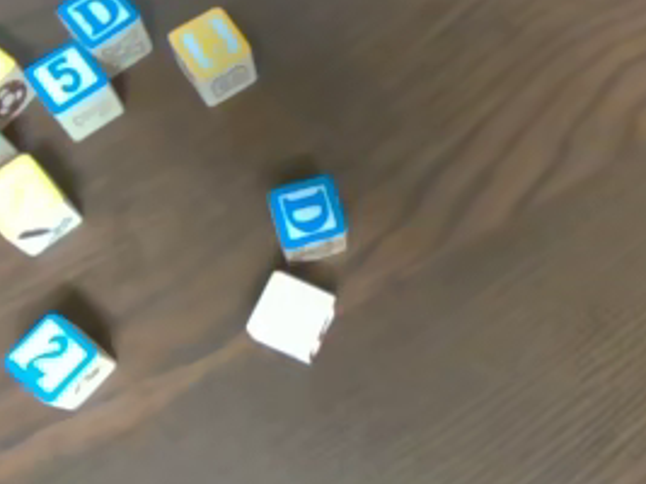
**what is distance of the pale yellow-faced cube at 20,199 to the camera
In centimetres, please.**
36 centimetres

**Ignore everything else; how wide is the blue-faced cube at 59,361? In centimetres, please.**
4 centimetres

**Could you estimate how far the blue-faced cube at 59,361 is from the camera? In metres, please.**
0.34 metres

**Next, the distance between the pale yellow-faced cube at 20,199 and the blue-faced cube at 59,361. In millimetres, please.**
79 millimetres

